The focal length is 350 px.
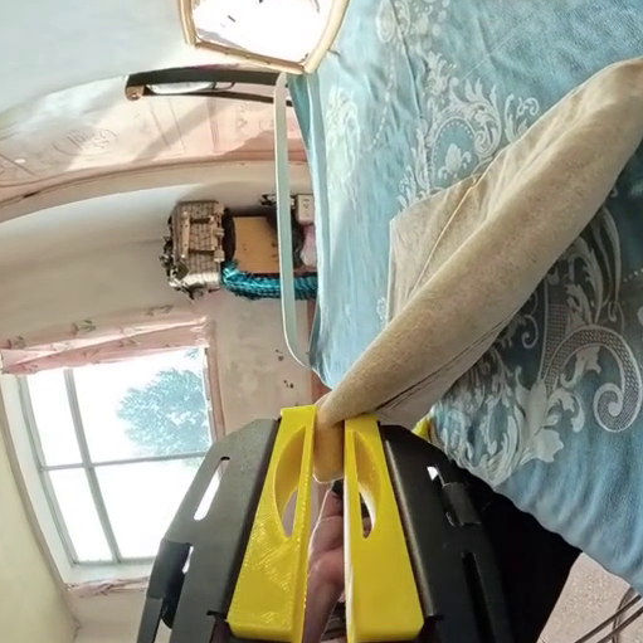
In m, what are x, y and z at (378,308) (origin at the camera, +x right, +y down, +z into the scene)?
(0.090, -0.022, 0.567)

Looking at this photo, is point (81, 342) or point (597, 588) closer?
point (597, 588)

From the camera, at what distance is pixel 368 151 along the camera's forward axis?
586mm

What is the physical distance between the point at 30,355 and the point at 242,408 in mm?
2004

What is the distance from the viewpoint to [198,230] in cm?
209.9

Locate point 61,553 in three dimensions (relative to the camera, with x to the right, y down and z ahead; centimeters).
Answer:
(-290.6, 227.8, 261.8)

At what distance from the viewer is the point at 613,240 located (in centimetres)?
18.2

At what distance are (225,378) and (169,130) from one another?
1.976 meters

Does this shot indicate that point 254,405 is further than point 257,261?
Yes

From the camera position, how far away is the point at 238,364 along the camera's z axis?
2.904 m

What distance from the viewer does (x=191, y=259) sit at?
208.5cm

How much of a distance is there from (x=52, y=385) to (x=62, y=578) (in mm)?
2134

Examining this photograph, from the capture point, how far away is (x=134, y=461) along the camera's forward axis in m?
2.910

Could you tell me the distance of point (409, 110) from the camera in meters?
0.441

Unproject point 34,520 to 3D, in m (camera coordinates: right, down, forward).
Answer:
(-2.929, 1.746, 2.427)

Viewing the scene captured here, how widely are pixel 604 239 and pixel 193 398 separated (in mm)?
3178

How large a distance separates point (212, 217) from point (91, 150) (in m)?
0.835

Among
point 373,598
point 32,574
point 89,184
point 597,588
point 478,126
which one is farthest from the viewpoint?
point 32,574

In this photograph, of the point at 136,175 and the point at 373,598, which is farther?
the point at 136,175

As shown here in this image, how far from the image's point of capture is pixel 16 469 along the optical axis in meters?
2.415

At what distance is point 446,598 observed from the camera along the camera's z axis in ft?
0.167

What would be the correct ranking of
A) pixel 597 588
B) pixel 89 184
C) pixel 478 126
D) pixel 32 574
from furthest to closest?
1. pixel 32 574
2. pixel 89 184
3. pixel 597 588
4. pixel 478 126

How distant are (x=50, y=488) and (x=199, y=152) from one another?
3427 millimetres
